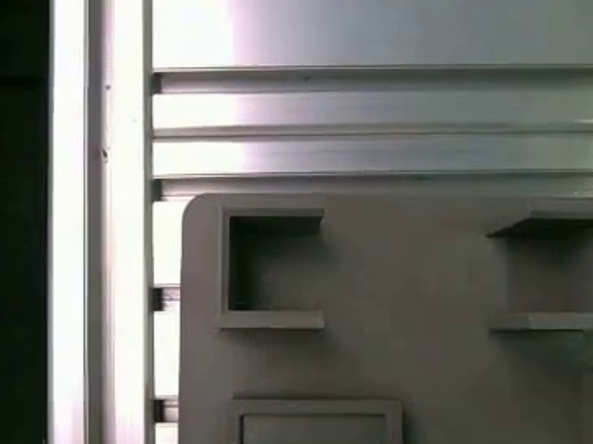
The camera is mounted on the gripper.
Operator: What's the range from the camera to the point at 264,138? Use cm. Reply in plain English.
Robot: From the viewpoint of this photo, the point at 264,138 is 24.3 centimeters away.
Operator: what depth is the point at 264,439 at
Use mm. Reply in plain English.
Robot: The distance between the lens and the point at 264,439 is 209 millimeters.
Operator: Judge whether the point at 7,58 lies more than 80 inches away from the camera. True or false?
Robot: false
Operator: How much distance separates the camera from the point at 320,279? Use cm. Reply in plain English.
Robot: The depth of the point at 320,279 is 22.8 centimeters.
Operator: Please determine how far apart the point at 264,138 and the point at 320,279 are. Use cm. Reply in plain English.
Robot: The point at 264,138 and the point at 320,279 are 5.7 centimeters apart.
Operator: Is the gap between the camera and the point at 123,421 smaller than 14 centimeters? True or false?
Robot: false
